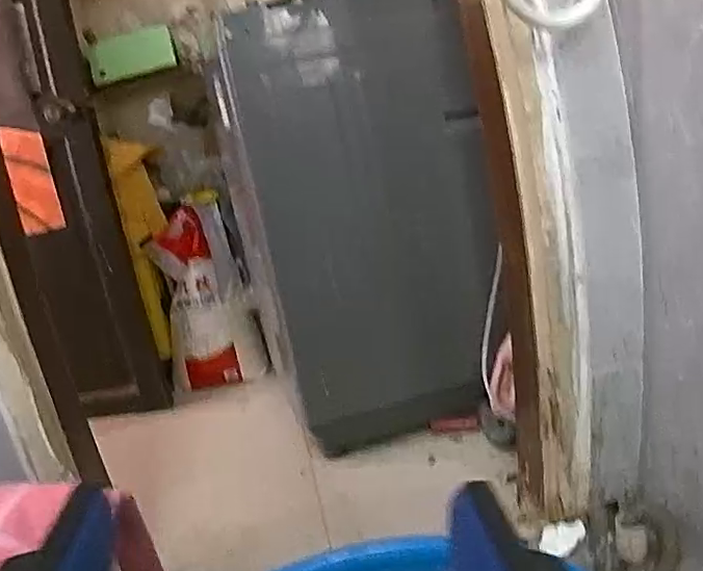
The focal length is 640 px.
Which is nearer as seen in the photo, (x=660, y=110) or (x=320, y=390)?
(x=660, y=110)

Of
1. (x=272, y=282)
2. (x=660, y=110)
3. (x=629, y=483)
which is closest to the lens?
(x=660, y=110)

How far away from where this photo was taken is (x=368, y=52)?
1.049 meters

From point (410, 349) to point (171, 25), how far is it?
123.5cm

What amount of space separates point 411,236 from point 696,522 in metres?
0.675

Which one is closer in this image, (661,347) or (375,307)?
(661,347)

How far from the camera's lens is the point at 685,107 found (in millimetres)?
619

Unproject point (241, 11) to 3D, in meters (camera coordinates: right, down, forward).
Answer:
(-0.170, -0.456, 0.980)

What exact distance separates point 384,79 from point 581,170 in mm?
438

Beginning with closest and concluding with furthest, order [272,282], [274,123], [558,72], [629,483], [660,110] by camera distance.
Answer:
1. [660,110]
2. [558,72]
3. [629,483]
4. [274,123]
5. [272,282]

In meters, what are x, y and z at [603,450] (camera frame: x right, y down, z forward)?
(0.377, 0.234, 0.868)

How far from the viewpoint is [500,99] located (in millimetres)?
780

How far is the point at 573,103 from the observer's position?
2.404ft

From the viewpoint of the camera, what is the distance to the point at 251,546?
1013 millimetres

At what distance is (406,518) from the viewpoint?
3.326 ft

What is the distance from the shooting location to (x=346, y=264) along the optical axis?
112.3 centimetres

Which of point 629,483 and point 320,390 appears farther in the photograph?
point 320,390

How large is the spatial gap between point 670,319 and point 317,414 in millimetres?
677

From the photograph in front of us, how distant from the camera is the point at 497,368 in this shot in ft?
3.841

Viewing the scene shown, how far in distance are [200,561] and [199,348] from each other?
72.4 centimetres

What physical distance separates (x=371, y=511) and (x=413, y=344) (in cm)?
31.8

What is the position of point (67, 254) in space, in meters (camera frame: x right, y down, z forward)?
(-0.688, -0.085, 1.449)

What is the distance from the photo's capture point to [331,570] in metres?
0.359
